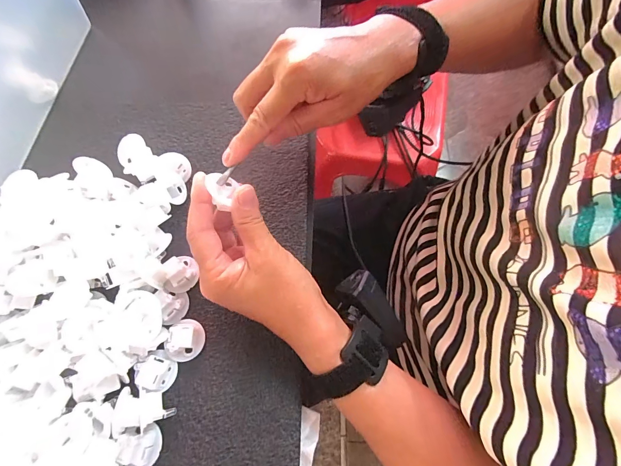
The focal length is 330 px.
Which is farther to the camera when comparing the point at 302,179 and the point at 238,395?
the point at 302,179

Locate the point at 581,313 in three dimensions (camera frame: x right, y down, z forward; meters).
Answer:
(0.140, 0.042, 0.170)

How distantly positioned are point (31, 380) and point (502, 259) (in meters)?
0.36

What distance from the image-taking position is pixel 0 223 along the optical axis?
272 mm

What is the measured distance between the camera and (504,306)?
227 mm

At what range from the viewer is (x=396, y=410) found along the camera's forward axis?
0.23 metres

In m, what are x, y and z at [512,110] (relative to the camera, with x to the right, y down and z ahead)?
(0.743, -0.452, 1.215)

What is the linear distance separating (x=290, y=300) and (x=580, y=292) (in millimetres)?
170

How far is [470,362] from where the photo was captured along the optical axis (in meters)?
0.24

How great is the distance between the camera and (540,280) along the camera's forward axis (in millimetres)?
201

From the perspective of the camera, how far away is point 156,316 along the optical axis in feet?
0.89

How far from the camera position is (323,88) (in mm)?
231

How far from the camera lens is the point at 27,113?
0.35 meters

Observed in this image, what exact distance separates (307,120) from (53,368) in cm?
26.5

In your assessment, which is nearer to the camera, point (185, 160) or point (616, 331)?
point (616, 331)

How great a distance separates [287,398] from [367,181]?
21.00 inches

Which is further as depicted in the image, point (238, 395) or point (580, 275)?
point (238, 395)

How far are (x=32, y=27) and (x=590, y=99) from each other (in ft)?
1.83

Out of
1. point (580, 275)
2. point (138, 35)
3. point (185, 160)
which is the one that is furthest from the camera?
point (138, 35)

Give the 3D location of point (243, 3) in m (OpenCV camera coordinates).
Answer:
(-0.084, -0.288, 0.412)

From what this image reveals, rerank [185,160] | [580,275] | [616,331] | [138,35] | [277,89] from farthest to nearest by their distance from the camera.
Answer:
[138,35] > [185,160] > [277,89] > [580,275] > [616,331]

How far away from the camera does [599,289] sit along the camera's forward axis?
17.5 cm

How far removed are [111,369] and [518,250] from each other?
1.015 feet
